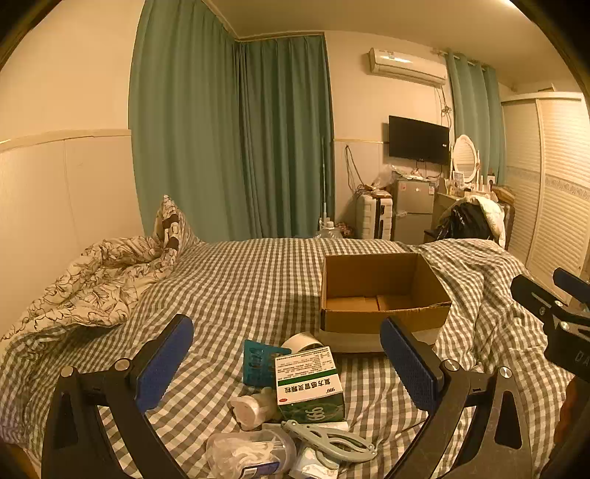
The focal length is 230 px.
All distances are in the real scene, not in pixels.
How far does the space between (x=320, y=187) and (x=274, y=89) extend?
1.209 meters

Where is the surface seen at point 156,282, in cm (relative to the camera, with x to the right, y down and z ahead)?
(-33.7, 8.0, 51.9)

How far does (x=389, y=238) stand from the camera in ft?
6.242

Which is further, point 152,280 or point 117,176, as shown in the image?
point 117,176

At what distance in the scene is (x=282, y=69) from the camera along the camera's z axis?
6.035 ft

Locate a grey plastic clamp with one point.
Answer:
(328,440)

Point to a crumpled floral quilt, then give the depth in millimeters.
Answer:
[99,280], 514 millimeters

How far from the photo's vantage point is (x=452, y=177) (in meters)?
1.840

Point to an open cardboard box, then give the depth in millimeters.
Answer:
(380, 291), 492 millimeters

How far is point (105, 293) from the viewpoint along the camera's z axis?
44.9 centimetres

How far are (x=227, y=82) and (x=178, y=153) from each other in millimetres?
1185

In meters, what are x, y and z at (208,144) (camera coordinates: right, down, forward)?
(-0.541, -0.749, 1.387)

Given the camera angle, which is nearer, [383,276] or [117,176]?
[383,276]

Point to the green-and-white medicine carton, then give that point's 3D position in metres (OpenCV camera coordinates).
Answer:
[308,383], at (0.027, 0.156, 0.237)

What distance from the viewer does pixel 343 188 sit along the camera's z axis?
2235 millimetres

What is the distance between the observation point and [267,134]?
2.135 metres

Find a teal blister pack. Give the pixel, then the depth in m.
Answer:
(258, 363), 0.306 m

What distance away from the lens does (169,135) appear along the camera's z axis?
0.987 m

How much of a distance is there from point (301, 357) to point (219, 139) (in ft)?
5.746

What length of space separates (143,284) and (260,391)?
40.1cm

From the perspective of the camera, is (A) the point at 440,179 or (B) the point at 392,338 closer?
(B) the point at 392,338

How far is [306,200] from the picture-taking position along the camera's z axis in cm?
237.9

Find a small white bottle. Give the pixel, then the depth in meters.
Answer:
[251, 407], 0.237 meters
